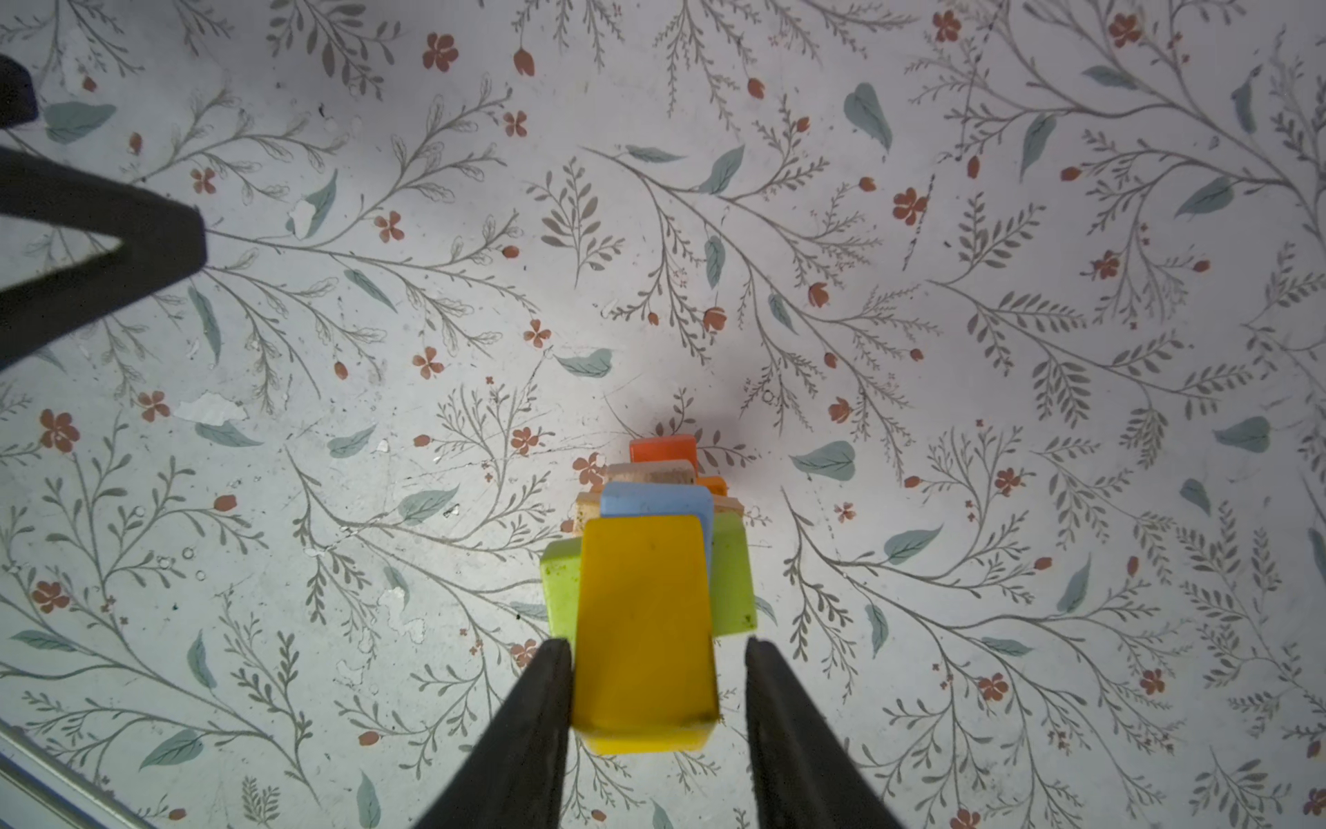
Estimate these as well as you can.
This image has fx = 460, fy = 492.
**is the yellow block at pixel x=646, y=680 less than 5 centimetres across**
Yes.

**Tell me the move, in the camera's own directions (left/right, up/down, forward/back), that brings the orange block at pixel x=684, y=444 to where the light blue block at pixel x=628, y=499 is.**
1.9 centimetres left / 0.5 centimetres down / 8.9 centimetres back.

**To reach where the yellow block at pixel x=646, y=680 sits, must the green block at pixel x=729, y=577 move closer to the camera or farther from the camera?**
Closer.

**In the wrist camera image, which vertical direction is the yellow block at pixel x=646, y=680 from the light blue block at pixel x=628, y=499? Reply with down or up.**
Down.

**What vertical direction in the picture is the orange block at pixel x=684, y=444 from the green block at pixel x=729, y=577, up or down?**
Up.

